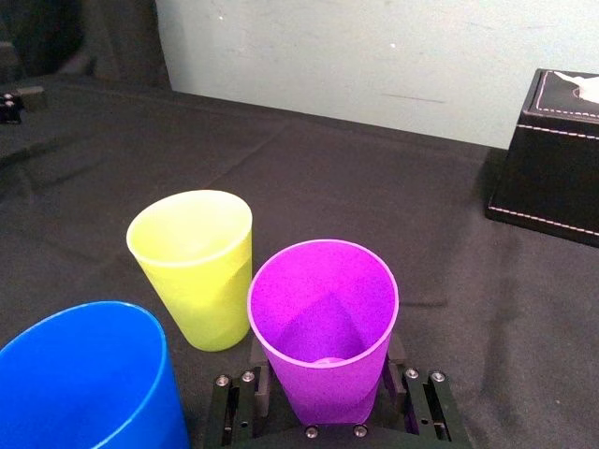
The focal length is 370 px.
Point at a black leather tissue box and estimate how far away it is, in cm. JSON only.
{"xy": [552, 153], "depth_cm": 26.7}
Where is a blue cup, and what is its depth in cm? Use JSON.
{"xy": [89, 379], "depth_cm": 16.8}
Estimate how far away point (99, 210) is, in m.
0.351
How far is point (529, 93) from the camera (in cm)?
29.4
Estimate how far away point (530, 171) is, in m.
0.282
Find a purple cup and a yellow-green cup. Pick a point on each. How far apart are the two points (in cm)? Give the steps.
Purple cup: at (323, 322), depth ≈ 18.4 cm
Yellow-green cup: at (193, 266), depth ≈ 16.8 cm
Difference across the image ≈ 6.7 cm
Depth difference = 18.4 − 16.8 = 1.6 cm
Distance = √(difference across the image² + depth difference²) = √(6.7² + 1.6²) = 6.9 cm
